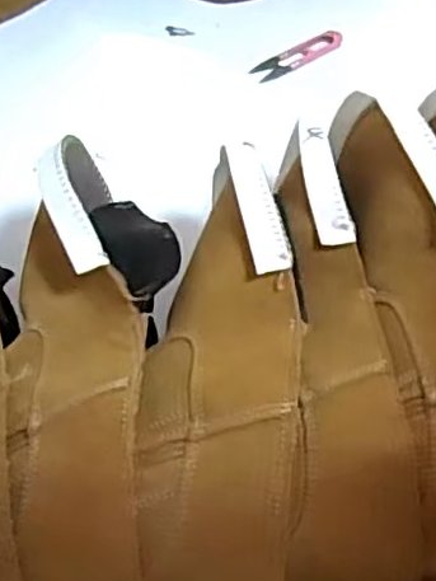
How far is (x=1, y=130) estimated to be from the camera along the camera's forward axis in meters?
0.60

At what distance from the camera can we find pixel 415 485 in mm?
390

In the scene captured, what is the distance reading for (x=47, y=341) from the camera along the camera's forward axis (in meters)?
0.40

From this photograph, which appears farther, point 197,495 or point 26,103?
point 26,103

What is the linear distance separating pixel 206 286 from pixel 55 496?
0.14 m

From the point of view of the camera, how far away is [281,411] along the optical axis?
37.0 centimetres

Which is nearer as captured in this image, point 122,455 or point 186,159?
point 122,455

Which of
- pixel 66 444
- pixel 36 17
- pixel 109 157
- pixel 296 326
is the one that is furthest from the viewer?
pixel 36 17

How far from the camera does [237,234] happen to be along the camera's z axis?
0.42 m

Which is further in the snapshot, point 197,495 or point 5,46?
point 5,46

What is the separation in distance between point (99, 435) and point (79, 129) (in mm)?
329

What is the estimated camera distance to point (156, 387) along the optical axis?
39.6 cm

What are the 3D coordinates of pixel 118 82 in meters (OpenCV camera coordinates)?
(-0.087, -0.183, 0.651)

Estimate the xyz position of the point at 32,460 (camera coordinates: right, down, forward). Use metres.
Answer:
(-0.085, 0.076, 0.356)

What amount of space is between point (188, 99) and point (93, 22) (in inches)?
4.92

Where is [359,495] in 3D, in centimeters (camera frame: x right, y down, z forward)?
(6.4, 9.3, 38.1)

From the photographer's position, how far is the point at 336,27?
2.406 feet

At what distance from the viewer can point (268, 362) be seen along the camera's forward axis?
0.39m

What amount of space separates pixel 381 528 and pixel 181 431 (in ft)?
0.34

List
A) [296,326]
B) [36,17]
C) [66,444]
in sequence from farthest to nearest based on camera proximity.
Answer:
1. [36,17]
2. [296,326]
3. [66,444]

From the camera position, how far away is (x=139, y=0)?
71.2cm

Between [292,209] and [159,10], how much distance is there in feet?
1.18

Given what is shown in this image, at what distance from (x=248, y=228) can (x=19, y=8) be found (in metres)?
0.43
